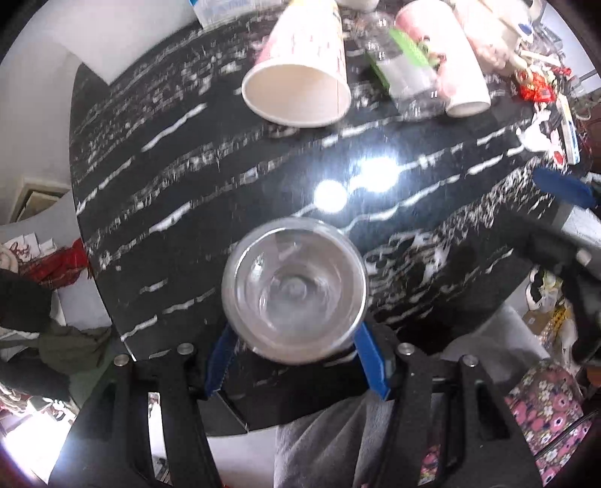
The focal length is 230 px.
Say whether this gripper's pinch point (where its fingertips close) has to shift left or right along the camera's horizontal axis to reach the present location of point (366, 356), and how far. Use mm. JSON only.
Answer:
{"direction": "right", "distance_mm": 30}

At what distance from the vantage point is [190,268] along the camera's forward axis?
0.216 meters

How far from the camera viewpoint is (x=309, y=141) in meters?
0.209

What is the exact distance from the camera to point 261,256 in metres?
0.083

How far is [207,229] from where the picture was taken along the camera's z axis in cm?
21.5

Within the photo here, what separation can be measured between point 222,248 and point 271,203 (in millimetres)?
64

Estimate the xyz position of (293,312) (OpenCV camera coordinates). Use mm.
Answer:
(-1, 26, 81)

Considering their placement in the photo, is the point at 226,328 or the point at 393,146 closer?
the point at 226,328

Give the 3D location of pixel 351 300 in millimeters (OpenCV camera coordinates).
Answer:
(20, 22, 80)

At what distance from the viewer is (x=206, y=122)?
0.211 m

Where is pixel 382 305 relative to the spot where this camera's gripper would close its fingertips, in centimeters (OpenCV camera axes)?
(8.6, 2.9, 8.2)

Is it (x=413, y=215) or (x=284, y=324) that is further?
(x=413, y=215)

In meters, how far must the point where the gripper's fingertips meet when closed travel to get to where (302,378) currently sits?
0.144

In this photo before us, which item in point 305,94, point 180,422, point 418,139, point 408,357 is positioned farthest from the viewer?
point 418,139

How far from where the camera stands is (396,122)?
0.206m

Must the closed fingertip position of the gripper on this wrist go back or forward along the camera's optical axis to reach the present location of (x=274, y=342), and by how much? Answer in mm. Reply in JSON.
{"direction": "back", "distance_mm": 52}

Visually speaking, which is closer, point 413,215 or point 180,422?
point 180,422

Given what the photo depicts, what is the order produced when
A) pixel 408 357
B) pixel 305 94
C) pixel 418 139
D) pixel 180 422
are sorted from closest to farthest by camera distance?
pixel 180 422 < pixel 408 357 < pixel 305 94 < pixel 418 139

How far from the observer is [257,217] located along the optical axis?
21.2cm

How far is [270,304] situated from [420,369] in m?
0.059

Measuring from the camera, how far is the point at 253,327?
7.9 centimetres

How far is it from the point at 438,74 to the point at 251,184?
0.236 m

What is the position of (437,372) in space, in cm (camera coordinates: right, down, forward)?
(5.0, 4.7, 6.0)

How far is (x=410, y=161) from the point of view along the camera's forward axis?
0.207m

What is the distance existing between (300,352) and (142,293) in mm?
229

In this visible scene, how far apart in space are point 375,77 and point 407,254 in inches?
7.96

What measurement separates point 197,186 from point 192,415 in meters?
0.210
